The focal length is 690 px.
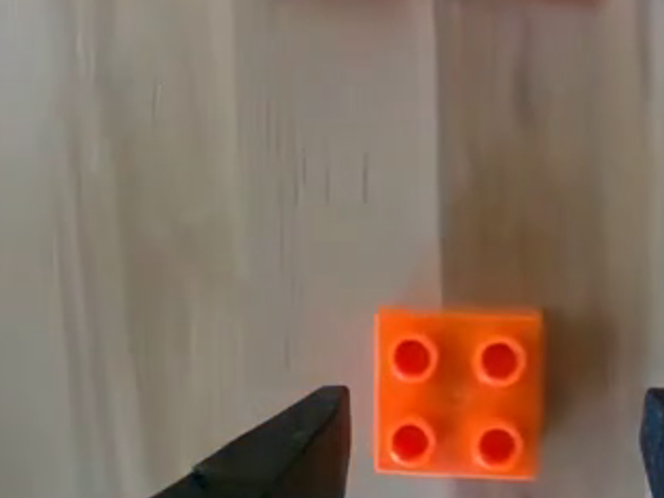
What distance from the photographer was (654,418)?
94 millimetres

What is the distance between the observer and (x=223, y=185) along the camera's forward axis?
157 millimetres

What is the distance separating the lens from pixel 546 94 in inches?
5.47

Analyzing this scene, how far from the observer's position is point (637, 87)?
0.134 meters

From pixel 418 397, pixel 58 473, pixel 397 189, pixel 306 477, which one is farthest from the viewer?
pixel 58 473

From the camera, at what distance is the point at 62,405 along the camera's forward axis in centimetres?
16.8

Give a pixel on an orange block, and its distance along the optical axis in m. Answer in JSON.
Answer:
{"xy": [459, 390], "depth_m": 0.125}

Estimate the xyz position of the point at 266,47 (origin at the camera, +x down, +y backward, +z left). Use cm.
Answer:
(-4.3, -15.4, 1.3)

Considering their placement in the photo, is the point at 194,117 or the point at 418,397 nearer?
the point at 418,397

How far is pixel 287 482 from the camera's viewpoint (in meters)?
0.073

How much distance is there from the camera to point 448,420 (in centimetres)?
12.5

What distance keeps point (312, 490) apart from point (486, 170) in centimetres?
8.3

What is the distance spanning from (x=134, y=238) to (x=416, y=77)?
0.235ft

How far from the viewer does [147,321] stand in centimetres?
16.2

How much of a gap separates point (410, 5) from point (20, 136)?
92 millimetres

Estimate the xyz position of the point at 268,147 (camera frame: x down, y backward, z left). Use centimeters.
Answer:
(-2.2, -15.4, 1.3)

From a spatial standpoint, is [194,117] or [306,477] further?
[194,117]

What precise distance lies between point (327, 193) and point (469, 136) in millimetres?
33
